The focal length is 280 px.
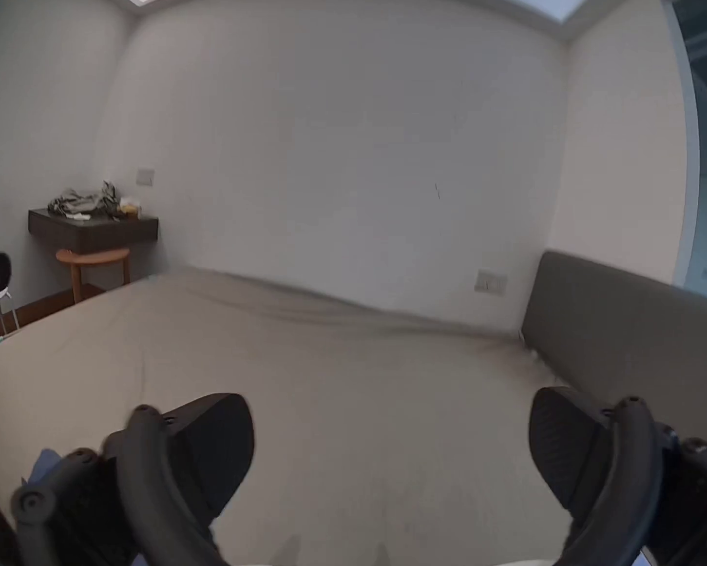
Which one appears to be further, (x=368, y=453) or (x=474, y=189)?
(x=474, y=189)

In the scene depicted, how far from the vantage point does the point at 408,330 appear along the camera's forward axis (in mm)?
1245

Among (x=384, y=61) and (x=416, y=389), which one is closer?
(x=416, y=389)

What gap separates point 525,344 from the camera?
1245mm

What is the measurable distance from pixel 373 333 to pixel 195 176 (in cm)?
132.3

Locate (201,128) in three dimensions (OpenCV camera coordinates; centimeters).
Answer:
(-91.5, -86.8, 130.8)

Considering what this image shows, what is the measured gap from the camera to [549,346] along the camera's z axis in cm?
105.4

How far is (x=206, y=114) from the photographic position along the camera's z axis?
4.210ft

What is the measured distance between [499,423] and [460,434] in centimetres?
14.7

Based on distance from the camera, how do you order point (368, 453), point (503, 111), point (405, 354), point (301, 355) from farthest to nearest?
point (503, 111) → point (405, 354) → point (301, 355) → point (368, 453)

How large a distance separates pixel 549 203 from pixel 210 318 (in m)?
1.738

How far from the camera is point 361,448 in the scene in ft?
1.811

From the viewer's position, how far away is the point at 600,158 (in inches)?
32.89

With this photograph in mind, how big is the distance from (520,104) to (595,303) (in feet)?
3.650

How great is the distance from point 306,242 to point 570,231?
1357mm

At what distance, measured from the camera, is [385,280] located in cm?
141.8

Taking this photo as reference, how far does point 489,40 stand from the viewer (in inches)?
40.10

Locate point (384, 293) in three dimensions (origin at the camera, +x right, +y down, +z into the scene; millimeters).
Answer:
(161, 56, 1435)

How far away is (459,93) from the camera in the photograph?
1136mm

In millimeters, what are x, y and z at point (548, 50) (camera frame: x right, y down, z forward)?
(1129, -1404, 967)

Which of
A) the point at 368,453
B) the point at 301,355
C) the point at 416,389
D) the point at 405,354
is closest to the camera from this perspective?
the point at 368,453

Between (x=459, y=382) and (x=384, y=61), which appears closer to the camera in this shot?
(x=459, y=382)

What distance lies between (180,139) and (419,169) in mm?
1423
